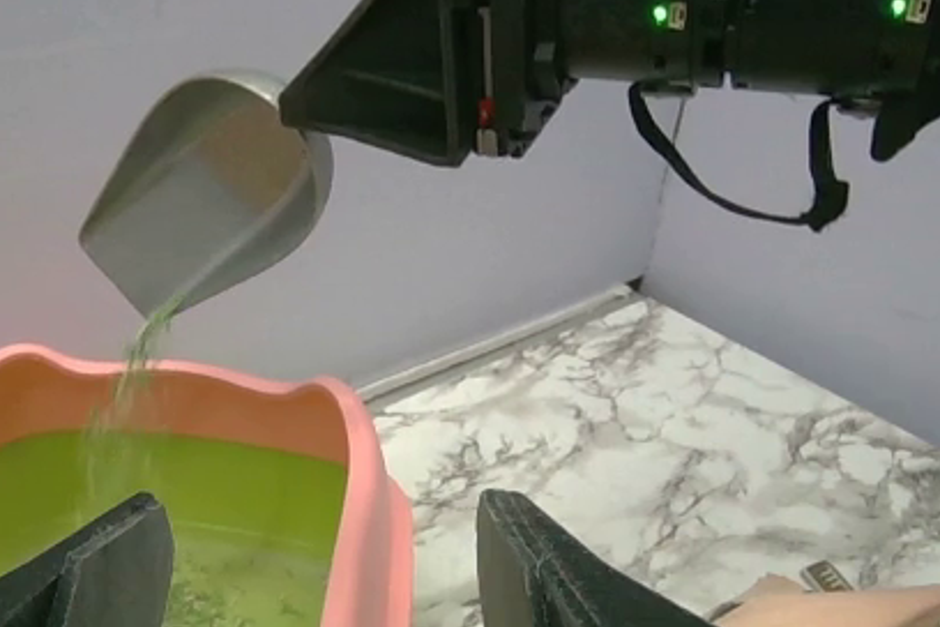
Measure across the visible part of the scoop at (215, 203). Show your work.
True span ≈ 7.9 cm
Endpoints: (143, 123), (271, 265)
Apparent span = √((271 − 143)² + (265 − 123)²) = 191 px
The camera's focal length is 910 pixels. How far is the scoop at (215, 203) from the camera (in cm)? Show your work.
Depth = focal length × true span / apparent span = 910 × 7.9 / 191 = 37.6 cm
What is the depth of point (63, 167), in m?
0.525
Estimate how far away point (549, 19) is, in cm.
26.1
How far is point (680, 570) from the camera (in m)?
0.607
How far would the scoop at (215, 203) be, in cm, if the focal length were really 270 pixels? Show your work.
Depth = focal length × true span / apparent span = 270 × 7.9 / 191 = 11.2 cm
